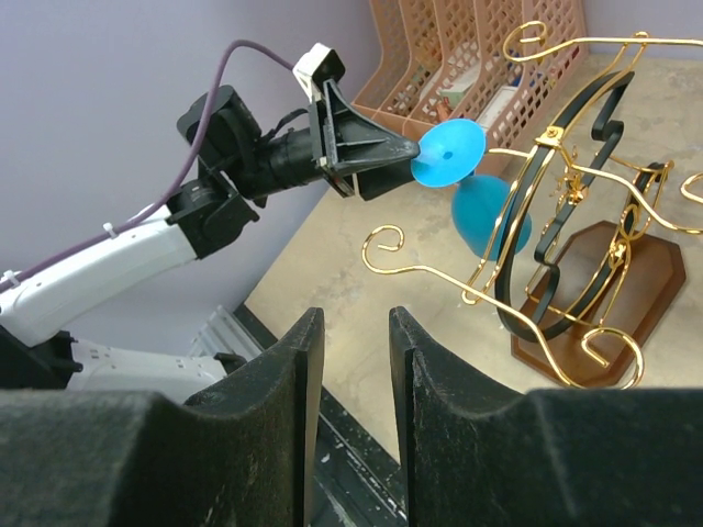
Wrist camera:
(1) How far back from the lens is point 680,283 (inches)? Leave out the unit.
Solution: 19.1
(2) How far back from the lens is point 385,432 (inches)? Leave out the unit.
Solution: 23.9
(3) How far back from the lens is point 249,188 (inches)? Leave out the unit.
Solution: 18.2
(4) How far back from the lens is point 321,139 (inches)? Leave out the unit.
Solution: 16.4
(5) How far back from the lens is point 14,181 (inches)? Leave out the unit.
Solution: 23.7
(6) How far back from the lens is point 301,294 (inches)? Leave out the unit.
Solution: 32.1
